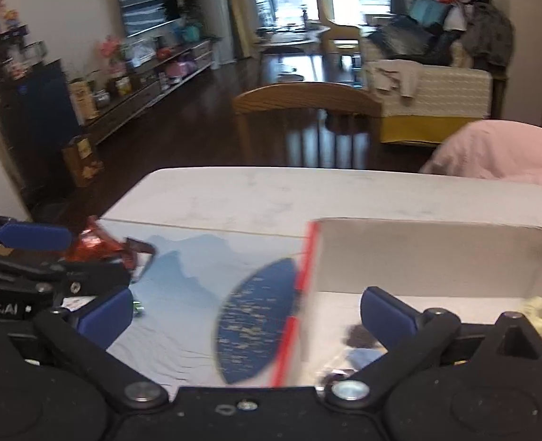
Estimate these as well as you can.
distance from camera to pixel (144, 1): 3.12 m
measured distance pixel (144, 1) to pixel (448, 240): 3.98 m
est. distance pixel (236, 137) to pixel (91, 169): 1.11 m
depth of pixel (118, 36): 2.88 m
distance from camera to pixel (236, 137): 2.62 m
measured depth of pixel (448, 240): 0.34 m
